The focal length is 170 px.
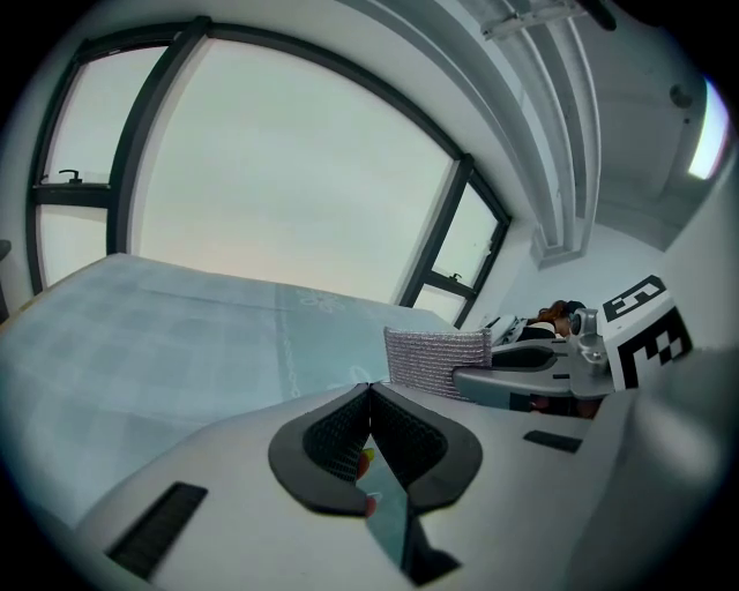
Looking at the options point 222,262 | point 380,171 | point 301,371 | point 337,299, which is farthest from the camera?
point 380,171

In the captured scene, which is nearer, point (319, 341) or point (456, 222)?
point (319, 341)

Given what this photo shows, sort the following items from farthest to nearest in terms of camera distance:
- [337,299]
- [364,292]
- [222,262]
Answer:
1. [364,292]
2. [222,262]
3. [337,299]

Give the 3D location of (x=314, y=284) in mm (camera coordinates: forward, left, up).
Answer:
(936, 299, 70)

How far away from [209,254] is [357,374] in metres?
0.853

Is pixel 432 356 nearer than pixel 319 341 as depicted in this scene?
Yes

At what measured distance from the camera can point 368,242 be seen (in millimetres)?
966

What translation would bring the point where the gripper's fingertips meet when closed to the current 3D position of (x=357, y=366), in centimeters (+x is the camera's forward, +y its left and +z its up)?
(20.7, 3.0, -7.8)

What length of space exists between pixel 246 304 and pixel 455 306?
1769 mm

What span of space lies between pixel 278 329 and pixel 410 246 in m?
0.983

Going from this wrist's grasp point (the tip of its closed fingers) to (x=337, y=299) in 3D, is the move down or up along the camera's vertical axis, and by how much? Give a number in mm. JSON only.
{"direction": "up", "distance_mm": 45}

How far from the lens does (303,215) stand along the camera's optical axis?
0.751 metres

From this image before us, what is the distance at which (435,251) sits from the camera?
3.593 feet

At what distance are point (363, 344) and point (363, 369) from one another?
87 mm

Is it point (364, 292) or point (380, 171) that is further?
point (364, 292)

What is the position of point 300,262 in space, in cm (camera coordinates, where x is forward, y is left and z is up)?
(84.8, 34.7, 17.7)

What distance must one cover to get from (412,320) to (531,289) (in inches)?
54.44

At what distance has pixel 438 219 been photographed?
1.030m

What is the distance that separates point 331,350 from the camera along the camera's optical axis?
0.334 metres

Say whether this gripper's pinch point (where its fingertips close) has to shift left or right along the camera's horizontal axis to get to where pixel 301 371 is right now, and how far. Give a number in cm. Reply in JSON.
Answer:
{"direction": "left", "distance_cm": 11.4}

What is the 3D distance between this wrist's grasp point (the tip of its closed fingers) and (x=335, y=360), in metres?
0.221

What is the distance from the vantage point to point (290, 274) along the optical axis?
2.791 ft

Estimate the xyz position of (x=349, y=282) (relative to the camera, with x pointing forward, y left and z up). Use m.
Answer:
(1.024, 0.116, 0.088)

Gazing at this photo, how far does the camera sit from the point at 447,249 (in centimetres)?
124.1

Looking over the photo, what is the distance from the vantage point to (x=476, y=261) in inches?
58.23

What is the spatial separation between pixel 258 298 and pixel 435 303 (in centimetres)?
140.5

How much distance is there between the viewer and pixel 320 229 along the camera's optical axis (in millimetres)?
816
